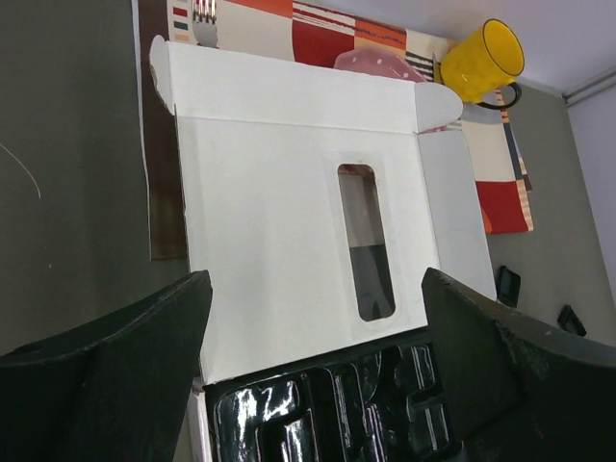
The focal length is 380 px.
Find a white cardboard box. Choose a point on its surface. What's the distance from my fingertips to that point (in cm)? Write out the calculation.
Where the fingertips would meet: at (315, 280), depth ≈ 14.9 cm
White cardboard box: at (268, 127), depth ≈ 33.0 cm
Ahead = object depth − fingertip depth = 33.0 − 14.9 = 18.1 cm
Right of the fingertips ≈ -4.0 cm
Down from the fingertips ≈ -11.0 cm
Total distance = √(ahead² + right² + down²) = √(18.1² + (-4.0)² + (-11.0)²) = 21.6 cm
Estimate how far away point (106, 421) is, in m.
0.076
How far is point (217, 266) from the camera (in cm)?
28.7
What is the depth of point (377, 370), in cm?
35.9
